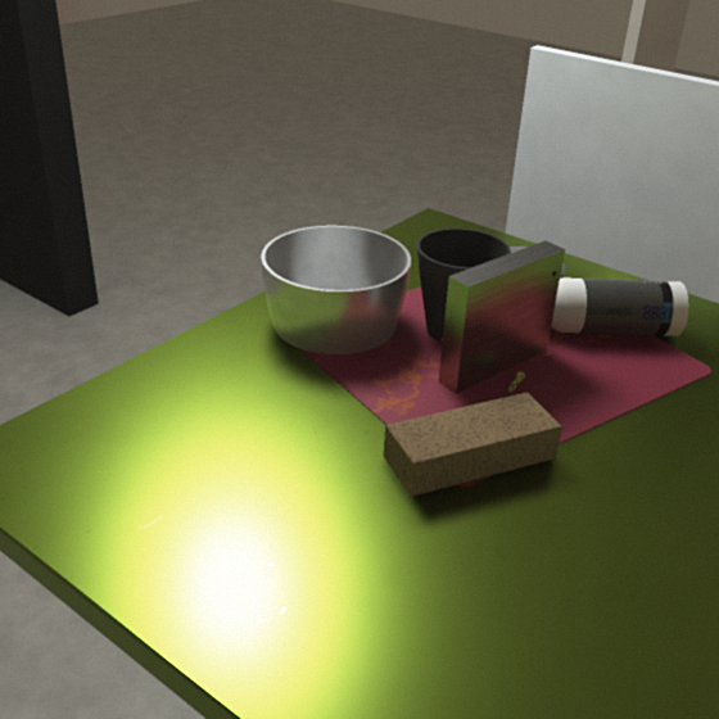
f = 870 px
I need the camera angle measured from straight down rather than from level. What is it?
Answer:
57 deg
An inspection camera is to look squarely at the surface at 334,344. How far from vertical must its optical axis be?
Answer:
77 deg
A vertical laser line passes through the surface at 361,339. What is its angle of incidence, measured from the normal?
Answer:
78 deg
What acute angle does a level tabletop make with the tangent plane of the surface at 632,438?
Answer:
0 deg
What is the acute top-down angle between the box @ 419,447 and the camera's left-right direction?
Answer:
23 deg
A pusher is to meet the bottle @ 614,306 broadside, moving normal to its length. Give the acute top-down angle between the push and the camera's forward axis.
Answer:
0 deg
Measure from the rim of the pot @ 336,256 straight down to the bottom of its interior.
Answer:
7.2 centimeters
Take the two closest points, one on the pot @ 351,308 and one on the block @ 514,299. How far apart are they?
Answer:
7.2 centimeters
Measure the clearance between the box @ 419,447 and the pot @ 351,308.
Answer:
14.8 centimeters
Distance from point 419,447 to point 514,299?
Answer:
19.4 centimeters
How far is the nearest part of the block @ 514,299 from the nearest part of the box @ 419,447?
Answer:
6.0 centimeters
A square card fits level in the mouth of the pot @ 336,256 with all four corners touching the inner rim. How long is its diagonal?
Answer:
14.1 centimeters
